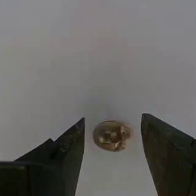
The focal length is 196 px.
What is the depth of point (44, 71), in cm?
12.7
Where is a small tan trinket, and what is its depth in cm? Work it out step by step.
Location: (112, 136)
Endpoints: (96, 127), (125, 142)
Size in the image = √((125 - 96)² + (142 - 127)²) = 33 px
True size ≈ 2.1 cm
Depth = focal length · true size / size in the image = 196 · 2.1 / 33 = 12.5 cm
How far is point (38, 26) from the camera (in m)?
0.126
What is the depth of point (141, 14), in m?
0.125
